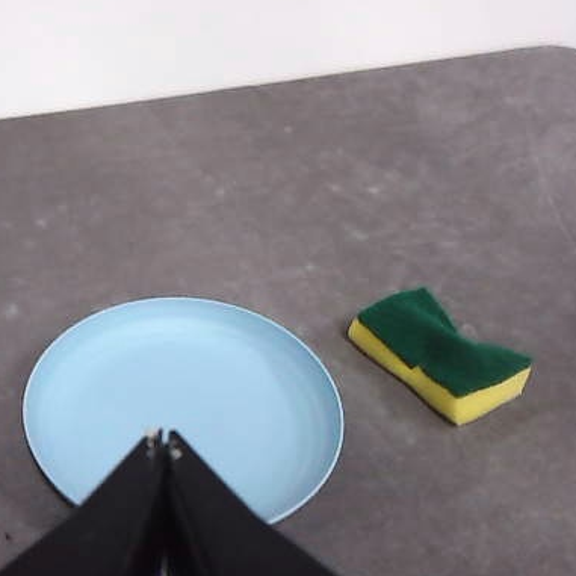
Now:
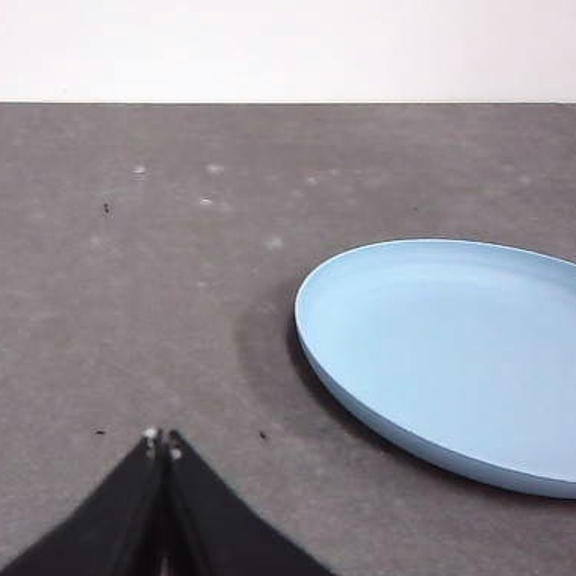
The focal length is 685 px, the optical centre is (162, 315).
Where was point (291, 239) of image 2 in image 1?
[25, 304]
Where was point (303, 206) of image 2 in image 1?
[34, 258]
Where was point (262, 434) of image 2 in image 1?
[7, 536]
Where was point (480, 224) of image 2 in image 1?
[182, 254]
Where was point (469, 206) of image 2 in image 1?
[175, 233]
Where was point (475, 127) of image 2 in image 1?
[183, 128]
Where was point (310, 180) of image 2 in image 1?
[40, 223]
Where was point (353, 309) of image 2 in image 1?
[77, 382]
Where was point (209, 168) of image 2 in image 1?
out of view
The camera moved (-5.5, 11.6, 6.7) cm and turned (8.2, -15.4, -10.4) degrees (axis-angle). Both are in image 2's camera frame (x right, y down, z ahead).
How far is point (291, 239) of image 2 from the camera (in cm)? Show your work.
Same point in image 1: (25, 304)
Lens distortion: small
Without the rotation = (25, 304) rotated by (-8.2, 15.4, 10.4) degrees = (205, 394)
Parallax in y = 394 - 239 = 155 px
Pixels from centre = 394 - 315 = 79 px
Depth = (focal length * move down - pixels from centre * move ahead) / parallax = (685 * 11.6 - 79 * 6.7) / 155 = (7946 - 529.3) / 155 = 7416.7 / 155 = 47.8 cm
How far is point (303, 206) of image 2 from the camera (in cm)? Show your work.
Same point in image 1: (34, 258)
Lens distortion: small
Without the rotation = (34, 258) rotated by (-8.2, 15.4, 10.4) degrees = (222, 351)
Parallax in y = 351 - 206 = 145 px
Pixels from centre = 351 - 315 = 36 px
Depth = (focal length * move down - pixels from centre * move ahead) / parallax = (685 * 11.6 - 36 * 6.7) / 145 = (7946 - 241.2) / 145 = 7704.8 / 145 = 53.1 cm
